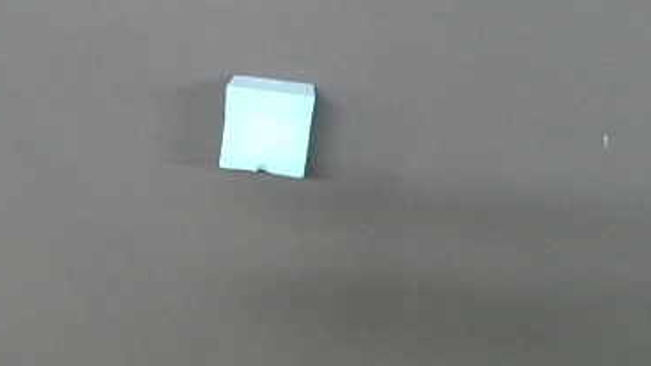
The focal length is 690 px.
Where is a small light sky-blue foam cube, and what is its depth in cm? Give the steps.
Pixel: (268, 124)
Edges: (261, 169), (272, 80)
Size in the image = √((272 - 261)² + (169 - 80)²) = 90 px
True size ≈ 6.6 cm
Distance = focal length · true size / size in the image = 690 · 6.6 / 90 = 50.6 cm
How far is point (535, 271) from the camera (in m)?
0.554
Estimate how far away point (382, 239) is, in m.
0.554
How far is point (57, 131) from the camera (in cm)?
54.3
